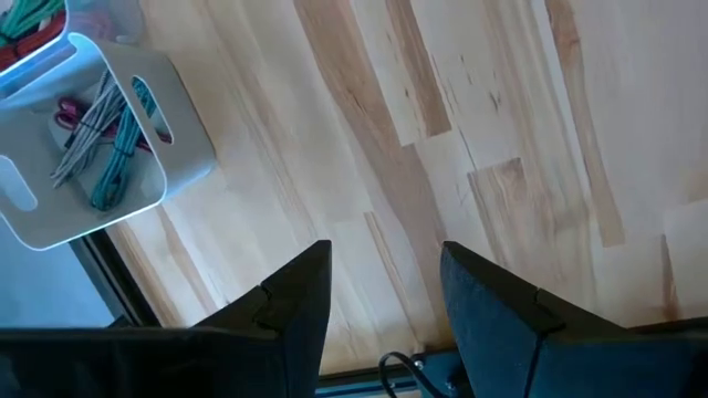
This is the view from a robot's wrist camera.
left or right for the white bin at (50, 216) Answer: left
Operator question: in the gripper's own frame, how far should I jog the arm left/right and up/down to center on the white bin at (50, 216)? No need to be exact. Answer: 0.33 meters left, 0.08 meters down
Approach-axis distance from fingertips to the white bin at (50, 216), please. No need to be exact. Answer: about 0.24 meters
